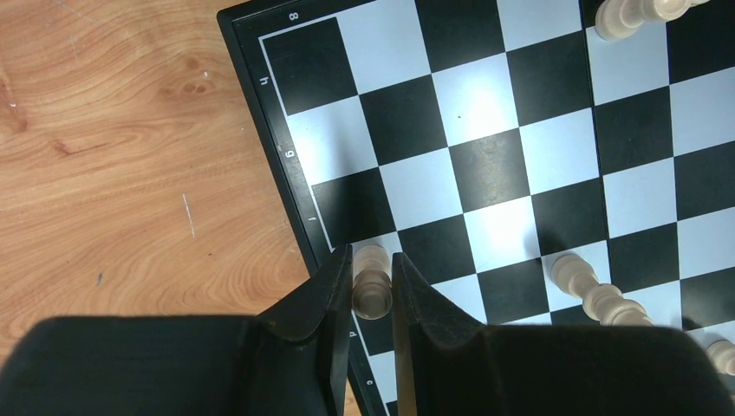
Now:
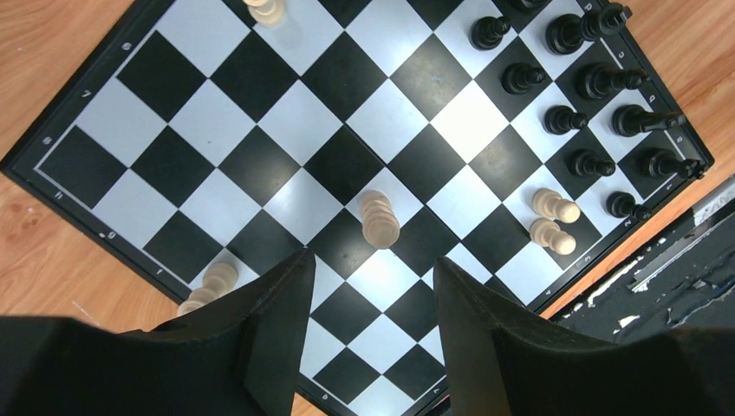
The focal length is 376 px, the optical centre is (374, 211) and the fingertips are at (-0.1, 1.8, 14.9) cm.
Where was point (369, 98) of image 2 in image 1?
[641, 166]
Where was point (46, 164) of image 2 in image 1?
[273, 40]
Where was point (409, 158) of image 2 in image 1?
[633, 244]
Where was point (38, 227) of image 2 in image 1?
[201, 97]
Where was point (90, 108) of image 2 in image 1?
[364, 9]
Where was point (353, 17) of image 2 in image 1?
[687, 77]
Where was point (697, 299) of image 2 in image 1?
out of view
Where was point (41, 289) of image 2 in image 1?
[159, 163]
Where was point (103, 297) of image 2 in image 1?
[218, 207]
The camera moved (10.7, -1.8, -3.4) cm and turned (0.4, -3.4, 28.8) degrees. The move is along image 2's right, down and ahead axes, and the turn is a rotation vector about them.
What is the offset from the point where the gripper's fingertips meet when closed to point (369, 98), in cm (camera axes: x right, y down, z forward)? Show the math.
Match in image 1: (641, 166)
Lens distortion: small
Corrected for the turn = (641, 166) rotated by (-0.4, 3.4, -28.8) degrees = (617, 33)
Disparity in x = 617 - 369 = 248 px
Pixels from centre = 617 - 374 = 243 px
Depth = (focal length * move right - pixels from centre * move ahead) / disparity = (376 * 10.7 - 243 * (-3.4)) / 248 = (4023.2 - (-826.2)) / 248 = 4849.4 / 248 = 19.6 cm
Right of the camera = (x - centre x) * depth / focal length = (369 - 374) * 19.6 / 376 = -0.3 cm
Down from the camera = (y - centre y) * depth / focal length = (98 - 211) * 19.6 / 376 = -5.9 cm
From the fingertips = (right, down, depth) - fingertips = (-0.3, -5.9, 19.6) - (-0.1, 1.8, 14.9) = (-0.2, -7.7, 4.7) cm
Between the fingers? no
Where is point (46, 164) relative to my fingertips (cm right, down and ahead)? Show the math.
Match in image 1: (273, 40)
Lens distortion: small
Corrected for the turn = (273, 40) rotated by (-0.4, 3.4, -28.8) degrees = (229, 109)
Disparity in x = 229 - 46 = 183 px
Pixels from centre = 229 - 374 = -145 px
Depth = (focal length * move right - pixels from centre * move ahead) / disparity = (376 * 10.7 - (-145) * (-3.4)) / 183 = (4023.2 - 493) / 183 = 3530.2 / 183 = 19.3 cm
Right of the camera ~ -17.1 cm
Down from the camera ~ -2.5 cm
From the fingertips = (right, down, depth) - fingertips = (-17.1, -2.5, 19.3) - (-0.1, 1.8, 14.9) = (-17.0, -4.3, 4.4) cm
Between the fingers? no
